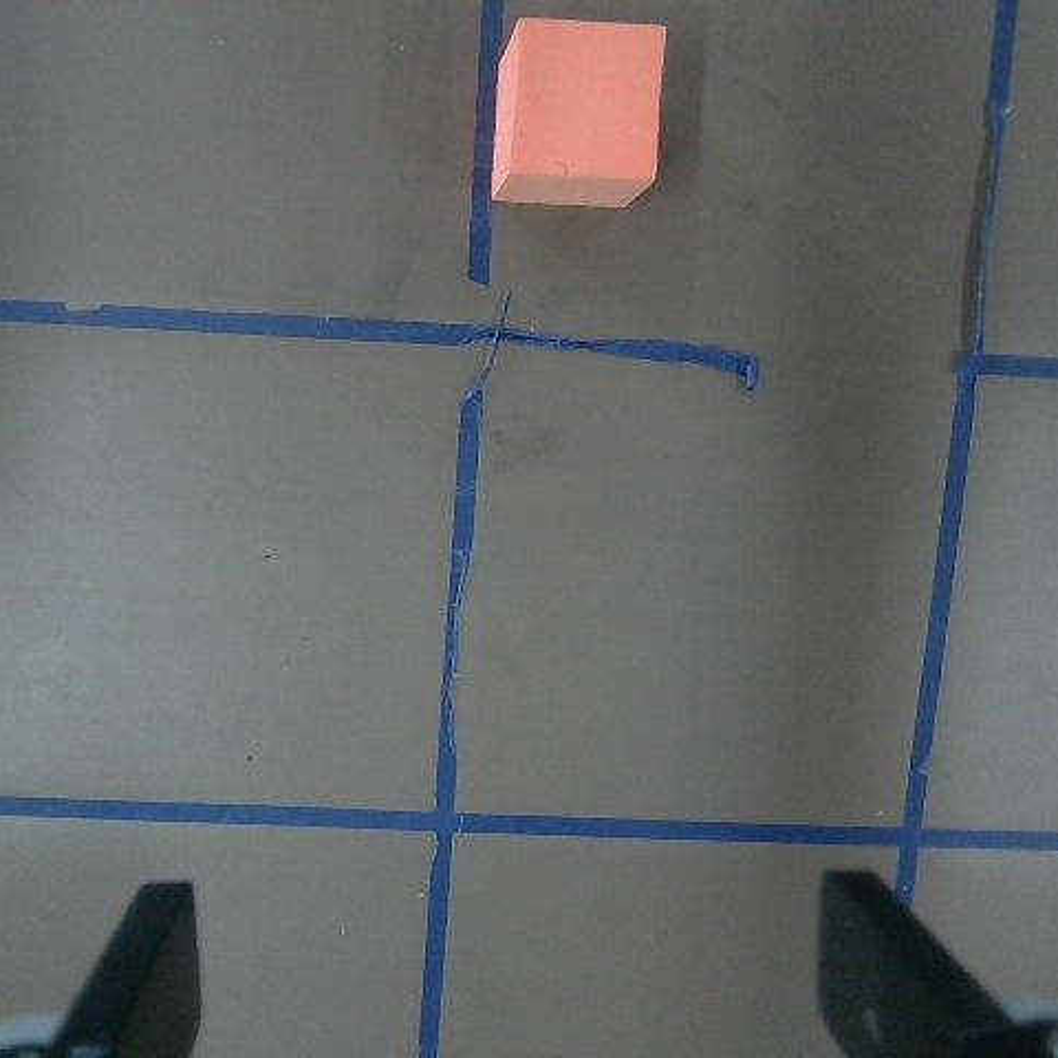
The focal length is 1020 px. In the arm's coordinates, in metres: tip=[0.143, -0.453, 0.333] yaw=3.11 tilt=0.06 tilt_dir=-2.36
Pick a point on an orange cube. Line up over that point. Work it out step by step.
Orange cube: pixel (580, 82)
Going straight down, the gripper lands at: (426, 612)
Error right in the picture ≈ 0.065 m
Error up in the picture ≈ 0.222 m
Picture right, in the arm's axes = (cos(yaw), sin(yaw)) = (cos(3.11), sin(3.11)) = (-1.000, 0.032)
Picture up, in the arm's axes = (-sin(yaw), cos(yaw)) = (-0.032, -1.000)
Move = error right × picture right + error up × picture up = 0.065 × (-1.000, 0.032) + 0.222 × (-0.032, -1.000) = (-0.072, -0.220) m
New position = tip + move = (0.143, -0.453) + (-0.072, -0.220) = (0.071, -0.673) m
Length of the move = √((-0.072)² + (-0.220)²) = 0.231 m
Lined up to begin with (within 0.02 m)? 0.231 ≥ 0.02, so no
